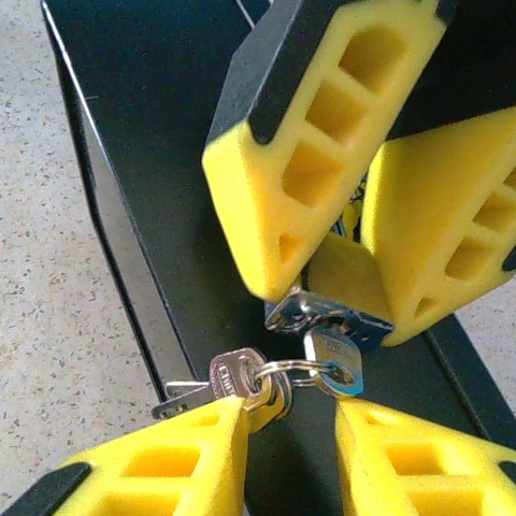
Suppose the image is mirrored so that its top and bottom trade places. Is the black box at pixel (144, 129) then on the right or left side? Left
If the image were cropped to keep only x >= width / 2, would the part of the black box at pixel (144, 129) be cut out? Yes
